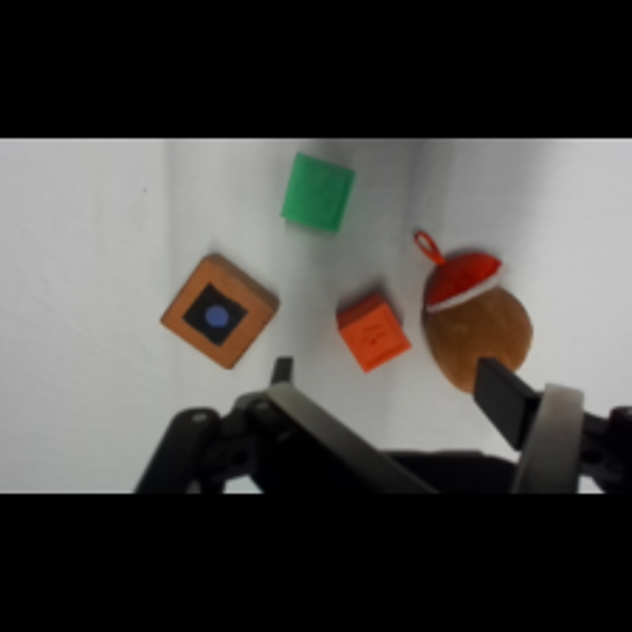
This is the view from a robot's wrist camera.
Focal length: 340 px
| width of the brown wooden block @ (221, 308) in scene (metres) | 0.09 |
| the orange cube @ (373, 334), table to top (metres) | 0.05 |
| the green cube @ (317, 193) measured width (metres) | 0.05 |
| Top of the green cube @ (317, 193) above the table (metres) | 0.05 |
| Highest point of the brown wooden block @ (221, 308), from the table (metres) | 0.04 |
